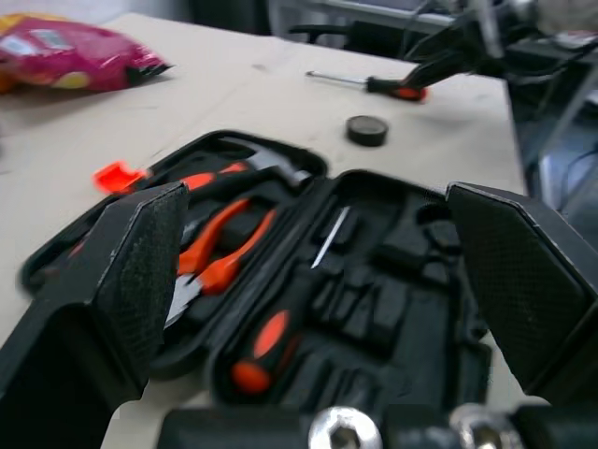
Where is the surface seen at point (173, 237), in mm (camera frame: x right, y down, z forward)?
(-30, 3, 86)

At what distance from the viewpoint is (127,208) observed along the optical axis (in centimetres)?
7.1

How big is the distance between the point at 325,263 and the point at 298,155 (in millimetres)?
153

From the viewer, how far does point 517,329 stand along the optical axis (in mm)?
70

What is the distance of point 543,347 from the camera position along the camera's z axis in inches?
2.48

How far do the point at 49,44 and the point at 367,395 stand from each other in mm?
516

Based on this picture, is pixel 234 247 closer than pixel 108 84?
Yes

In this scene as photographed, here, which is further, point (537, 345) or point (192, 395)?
point (192, 395)

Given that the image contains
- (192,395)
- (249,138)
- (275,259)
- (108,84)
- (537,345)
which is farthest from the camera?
(108,84)

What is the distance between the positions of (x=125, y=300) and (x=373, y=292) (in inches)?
8.31

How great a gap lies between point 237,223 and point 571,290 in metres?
0.247

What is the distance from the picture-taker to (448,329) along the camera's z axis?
0.236 metres

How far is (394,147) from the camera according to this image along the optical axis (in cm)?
45.0

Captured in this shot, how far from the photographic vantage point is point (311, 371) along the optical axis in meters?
0.205

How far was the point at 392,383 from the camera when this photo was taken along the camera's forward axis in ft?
0.671

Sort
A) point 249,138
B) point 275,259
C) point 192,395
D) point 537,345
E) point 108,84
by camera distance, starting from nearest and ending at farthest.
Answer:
point 537,345 → point 192,395 → point 275,259 → point 249,138 → point 108,84

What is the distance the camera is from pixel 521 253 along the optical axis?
0.224 ft

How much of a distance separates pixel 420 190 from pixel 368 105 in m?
0.251

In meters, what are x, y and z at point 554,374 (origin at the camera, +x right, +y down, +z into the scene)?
(0.044, 0.026, 0.062)

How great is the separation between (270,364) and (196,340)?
0.151 feet

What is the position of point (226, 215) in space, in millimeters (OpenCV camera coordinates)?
(-57, -6, 286)

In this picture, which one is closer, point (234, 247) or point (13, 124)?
point (234, 247)

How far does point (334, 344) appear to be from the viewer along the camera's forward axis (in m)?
0.223
